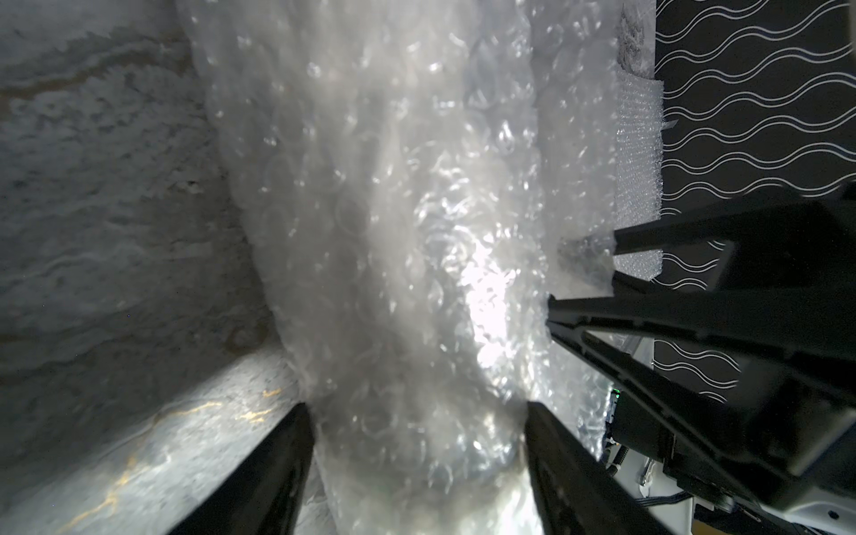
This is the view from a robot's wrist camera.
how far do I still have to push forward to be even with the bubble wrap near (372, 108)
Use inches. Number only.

0.3

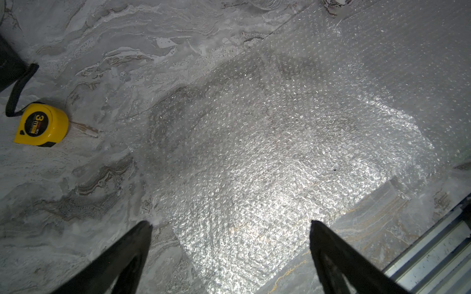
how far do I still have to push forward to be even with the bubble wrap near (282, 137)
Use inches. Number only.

7.3

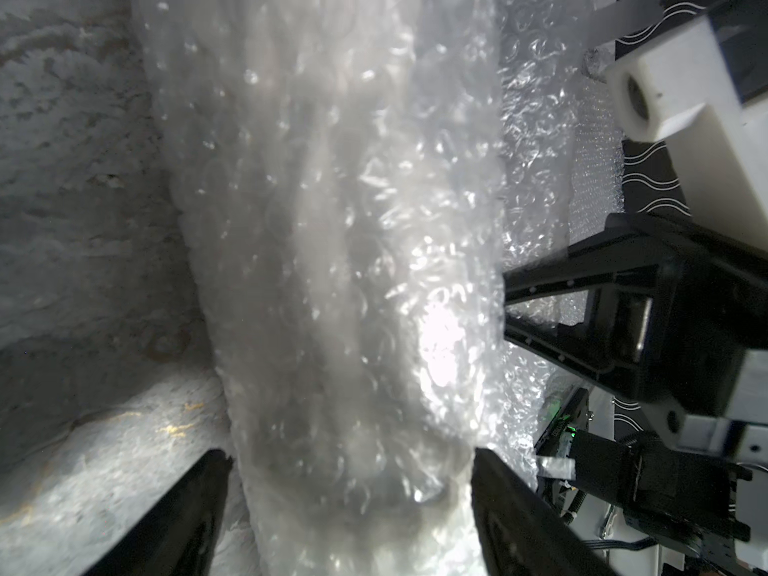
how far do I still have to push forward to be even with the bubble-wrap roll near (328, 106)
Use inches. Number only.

0.3

